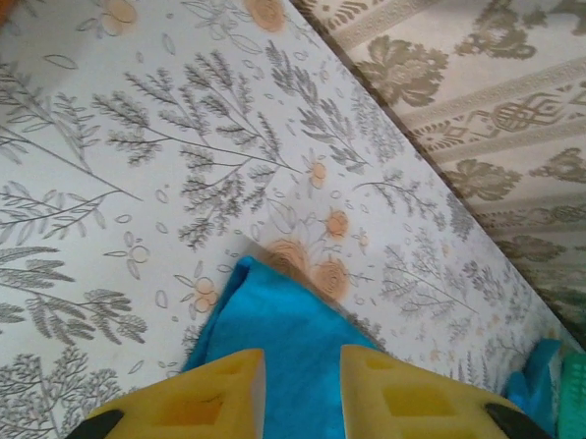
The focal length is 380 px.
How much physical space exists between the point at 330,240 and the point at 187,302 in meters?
0.11

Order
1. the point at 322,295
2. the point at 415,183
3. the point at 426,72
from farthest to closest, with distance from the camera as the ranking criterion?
the point at 415,183, the point at 426,72, the point at 322,295

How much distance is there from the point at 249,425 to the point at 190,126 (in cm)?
15.8

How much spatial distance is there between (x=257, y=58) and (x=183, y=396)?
20.1cm

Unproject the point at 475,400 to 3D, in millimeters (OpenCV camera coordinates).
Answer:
(31, 31, 64)

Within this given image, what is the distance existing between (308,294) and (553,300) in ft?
1.53

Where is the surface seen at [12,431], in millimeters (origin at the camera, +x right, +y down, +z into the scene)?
(-106, 80, 143)

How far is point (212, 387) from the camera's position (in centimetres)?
7.2

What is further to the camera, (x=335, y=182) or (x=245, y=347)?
(x=335, y=182)

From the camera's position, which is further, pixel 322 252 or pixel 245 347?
pixel 322 252

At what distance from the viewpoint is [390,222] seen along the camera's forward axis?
11.88 inches

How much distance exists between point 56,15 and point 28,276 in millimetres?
108

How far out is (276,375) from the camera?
21.9cm

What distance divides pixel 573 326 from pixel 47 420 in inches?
27.45

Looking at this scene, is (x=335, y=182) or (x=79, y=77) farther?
(x=335, y=182)

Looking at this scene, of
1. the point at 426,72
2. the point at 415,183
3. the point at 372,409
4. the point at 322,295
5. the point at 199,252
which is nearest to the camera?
the point at 372,409

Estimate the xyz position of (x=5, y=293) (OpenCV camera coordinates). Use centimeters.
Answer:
(-10.9, 2.8, 14.4)

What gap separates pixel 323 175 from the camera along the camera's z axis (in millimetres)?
257

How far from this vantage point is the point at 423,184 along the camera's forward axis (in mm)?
334

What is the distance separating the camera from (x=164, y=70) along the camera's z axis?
0.623 feet

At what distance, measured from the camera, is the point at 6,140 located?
0.15 meters

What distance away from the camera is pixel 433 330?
0.33 meters

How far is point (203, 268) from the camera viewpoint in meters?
0.20
